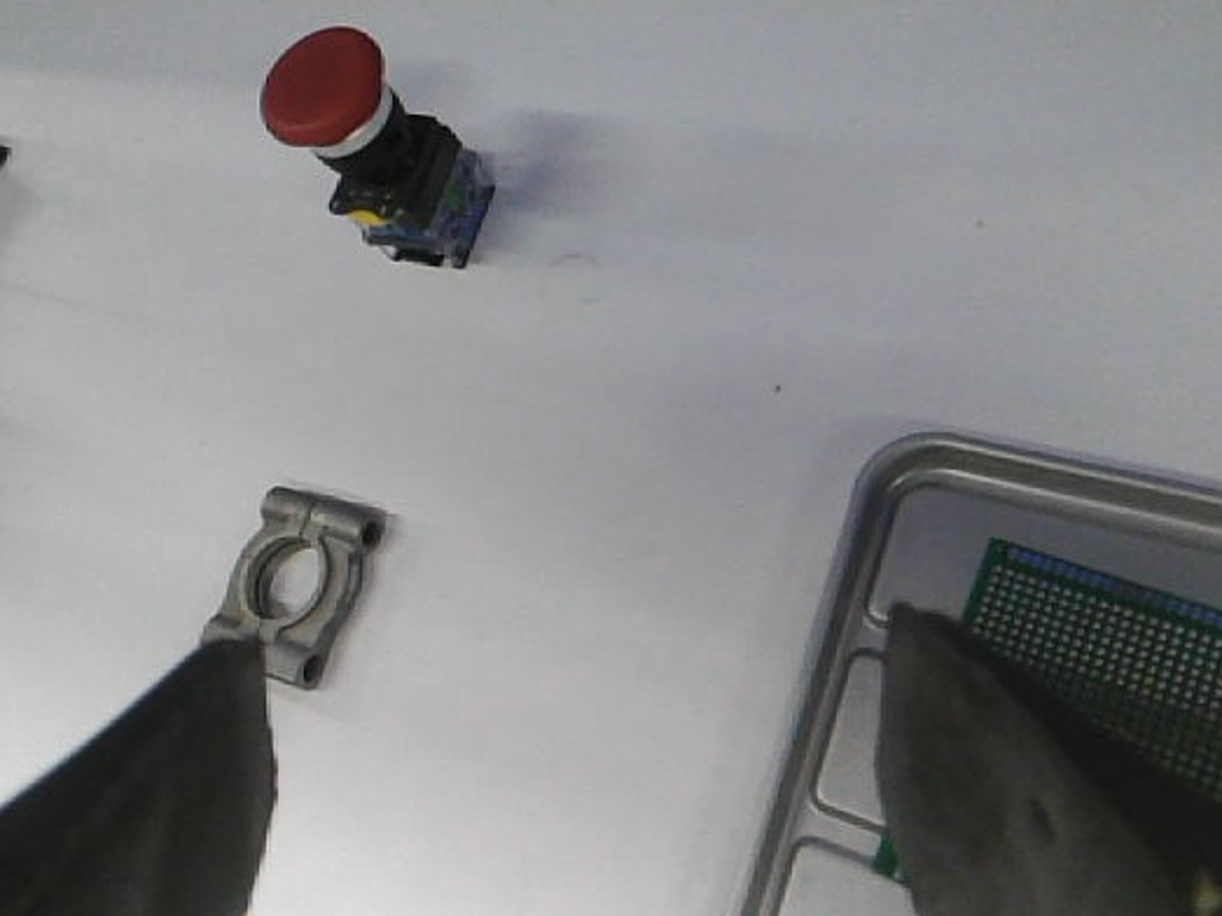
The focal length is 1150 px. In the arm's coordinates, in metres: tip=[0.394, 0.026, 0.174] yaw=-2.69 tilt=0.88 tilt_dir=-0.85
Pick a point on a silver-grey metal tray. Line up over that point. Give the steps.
Silver-grey metal tray: pixel (940, 494)
Spot straight below the gripper: (815, 864)
Offset right in the picture ≈ 0.040 m
Offset up in the picture ≈ 0.081 m
Picture right, in the arm's axes = (cos(yaw), sin(yaw)) = (cos(-2.69), sin(-2.69)) = (-0.900, -0.436)
Picture up, in the arm's axes = (-sin(yaw), cos(yaw)) = (0.436, -0.900)
Move = offset right × picture right + offset up × picture up = 0.040 × (-0.900, -0.436) + 0.081 × (0.436, -0.900) = (-0.001, -0.090) m
Goal = tip + move = (0.394, 0.026) + (-0.001, -0.090) = (0.393, -0.064) m
Distance to move = √((-0.001)² + (-0.090)²) = 0.090 m
Lined up already (within 0.02 m)? 0.090 ≥ 0.02, so no
